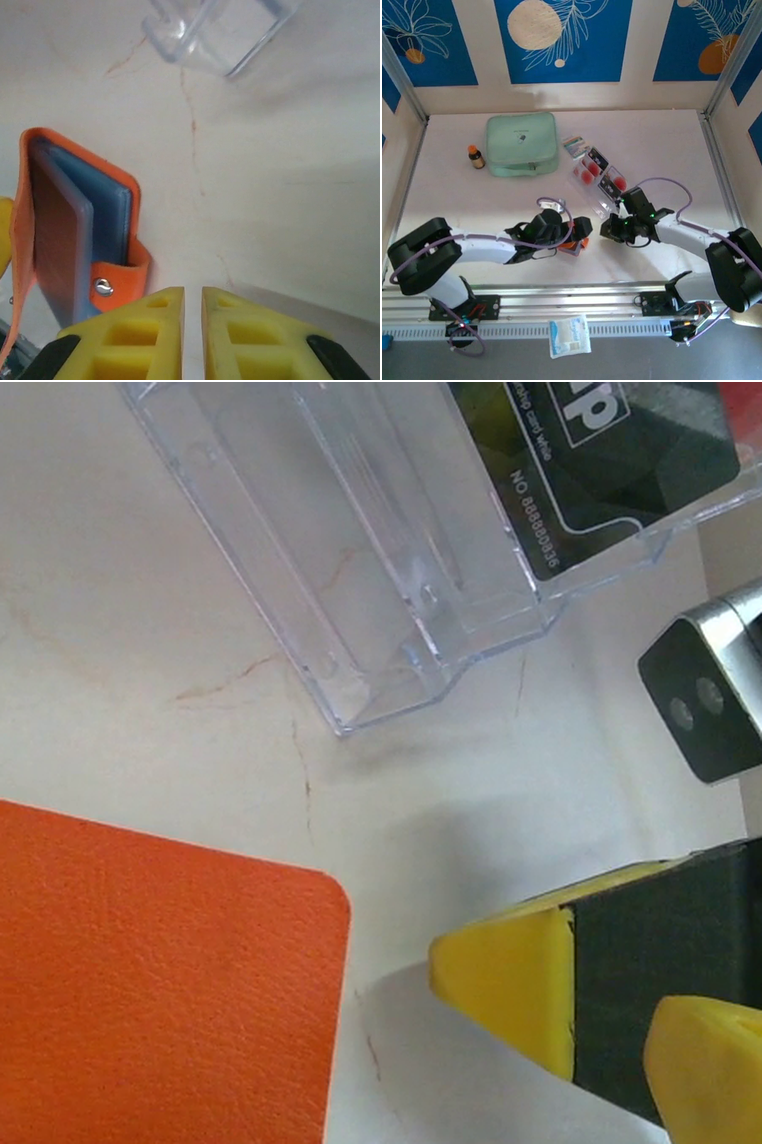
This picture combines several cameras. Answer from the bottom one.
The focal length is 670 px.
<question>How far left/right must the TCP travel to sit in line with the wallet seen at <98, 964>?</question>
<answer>33 mm to the left, roughly.</answer>
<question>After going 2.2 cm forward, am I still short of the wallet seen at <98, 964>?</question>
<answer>No.</answer>
